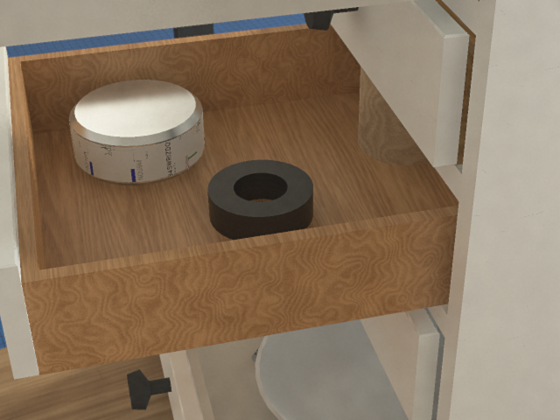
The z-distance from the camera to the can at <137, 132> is 24.5 inches.
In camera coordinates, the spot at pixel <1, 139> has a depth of 21.8 inches.
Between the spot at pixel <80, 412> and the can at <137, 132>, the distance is 9.3 inches.
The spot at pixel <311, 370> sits 29.1 inches from the camera.
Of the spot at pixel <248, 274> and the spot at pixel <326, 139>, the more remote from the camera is the spot at pixel <326, 139>.
